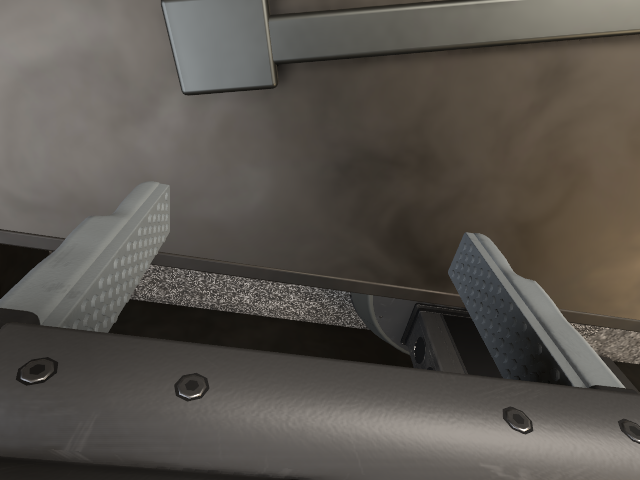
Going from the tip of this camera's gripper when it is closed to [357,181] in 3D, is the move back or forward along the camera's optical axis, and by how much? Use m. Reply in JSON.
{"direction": "forward", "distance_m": 0.088}

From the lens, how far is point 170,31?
188 millimetres

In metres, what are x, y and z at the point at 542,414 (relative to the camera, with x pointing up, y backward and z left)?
(-0.028, -0.065, -0.036)

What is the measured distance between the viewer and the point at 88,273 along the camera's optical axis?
0.093 m

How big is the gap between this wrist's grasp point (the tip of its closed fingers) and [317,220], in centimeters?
10.1

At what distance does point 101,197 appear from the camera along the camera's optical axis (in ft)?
0.794

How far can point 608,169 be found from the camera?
0.788 feet

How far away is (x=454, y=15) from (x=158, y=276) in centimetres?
119.3

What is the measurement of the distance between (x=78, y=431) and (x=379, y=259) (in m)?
0.232

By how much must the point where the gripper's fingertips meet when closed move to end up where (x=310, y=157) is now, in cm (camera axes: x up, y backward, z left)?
(4.5, -8.0, 0.5)

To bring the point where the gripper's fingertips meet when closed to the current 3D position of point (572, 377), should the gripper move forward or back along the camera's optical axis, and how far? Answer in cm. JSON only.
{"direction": "back", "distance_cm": 5.9}

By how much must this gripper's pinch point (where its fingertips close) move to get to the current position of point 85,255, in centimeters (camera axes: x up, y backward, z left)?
(-0.7, 5.6, 5.7)

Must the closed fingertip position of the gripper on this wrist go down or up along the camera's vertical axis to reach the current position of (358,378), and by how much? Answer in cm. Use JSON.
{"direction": "down", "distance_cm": 2.6}

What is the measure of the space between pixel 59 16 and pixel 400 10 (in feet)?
0.541

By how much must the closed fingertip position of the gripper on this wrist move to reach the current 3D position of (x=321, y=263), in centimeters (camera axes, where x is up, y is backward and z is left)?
(-1.9, -11.8, -0.1)

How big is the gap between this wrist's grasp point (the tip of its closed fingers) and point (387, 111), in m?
0.103

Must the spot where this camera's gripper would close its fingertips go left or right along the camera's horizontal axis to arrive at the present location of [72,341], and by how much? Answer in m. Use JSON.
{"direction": "left", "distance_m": 0.037}

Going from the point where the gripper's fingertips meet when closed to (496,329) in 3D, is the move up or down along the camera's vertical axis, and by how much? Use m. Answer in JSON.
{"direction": "down", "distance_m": 0.031}

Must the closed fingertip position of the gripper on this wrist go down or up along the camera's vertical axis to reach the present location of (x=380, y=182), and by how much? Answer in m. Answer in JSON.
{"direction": "up", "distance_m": 0.032}

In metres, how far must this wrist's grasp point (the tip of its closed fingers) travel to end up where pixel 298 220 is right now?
0.102
